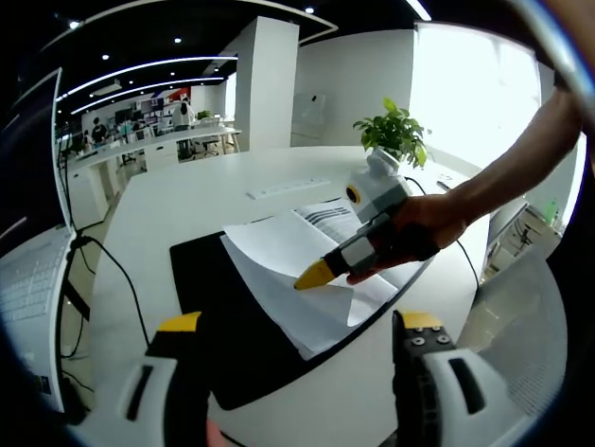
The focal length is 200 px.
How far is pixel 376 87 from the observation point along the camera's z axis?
2.204 m

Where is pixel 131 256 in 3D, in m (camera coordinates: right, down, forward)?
(-0.350, 0.068, 0.307)

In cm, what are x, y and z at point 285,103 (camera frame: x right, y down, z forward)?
(-19.3, -185.3, 269.3)

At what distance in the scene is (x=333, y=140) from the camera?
310.0 centimetres

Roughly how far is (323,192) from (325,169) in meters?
0.264

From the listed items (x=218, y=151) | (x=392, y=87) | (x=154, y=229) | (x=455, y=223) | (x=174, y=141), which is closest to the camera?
(x=455, y=223)

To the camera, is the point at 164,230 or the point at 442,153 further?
the point at 442,153

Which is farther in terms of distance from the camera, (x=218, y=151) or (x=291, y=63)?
(x=218, y=151)

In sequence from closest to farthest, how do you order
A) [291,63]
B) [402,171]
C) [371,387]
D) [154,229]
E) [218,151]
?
[371,387]
[154,229]
[402,171]
[291,63]
[218,151]

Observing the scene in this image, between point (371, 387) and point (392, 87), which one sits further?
point (392, 87)

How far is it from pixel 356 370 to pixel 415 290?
18.6cm

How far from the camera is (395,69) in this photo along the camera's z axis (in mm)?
1874

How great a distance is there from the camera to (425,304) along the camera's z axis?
0.265 m

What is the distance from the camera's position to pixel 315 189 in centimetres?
63.5

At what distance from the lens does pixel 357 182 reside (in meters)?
0.234

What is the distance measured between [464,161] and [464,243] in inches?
80.34

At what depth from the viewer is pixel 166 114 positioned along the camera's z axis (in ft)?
11.779

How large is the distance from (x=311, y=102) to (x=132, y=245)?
350.6 cm

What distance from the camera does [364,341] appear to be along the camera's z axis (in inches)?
8.64

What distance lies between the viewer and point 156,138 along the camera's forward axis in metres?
2.057

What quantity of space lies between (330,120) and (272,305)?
131.61 inches

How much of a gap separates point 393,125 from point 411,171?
0.358 m

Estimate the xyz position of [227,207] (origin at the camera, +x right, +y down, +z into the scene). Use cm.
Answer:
(-18.3, -4.1, 49.9)
